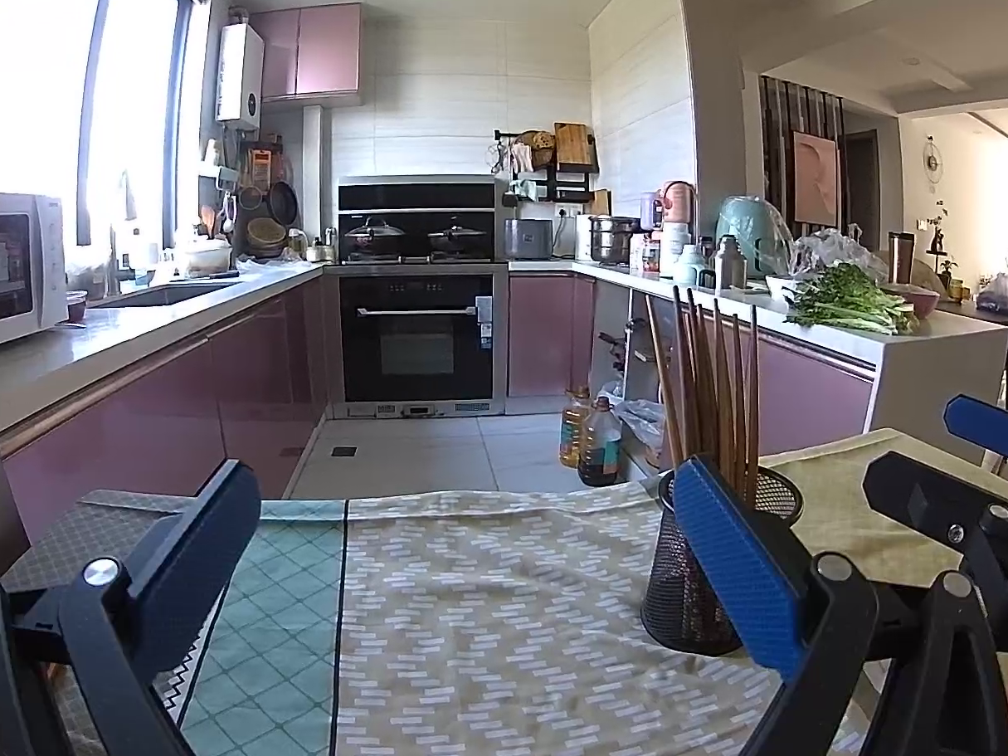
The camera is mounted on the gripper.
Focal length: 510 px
Question: Measure the width of the oven at <421, 336> from the image. Measure in meters.
Answer: Approximately 0.85 meters.

Question: How far does the oven at <421, 336> lie from the point of view of this shot? Measure in meters.
Answer: Roughly 2.49 meters from the viewpoint.

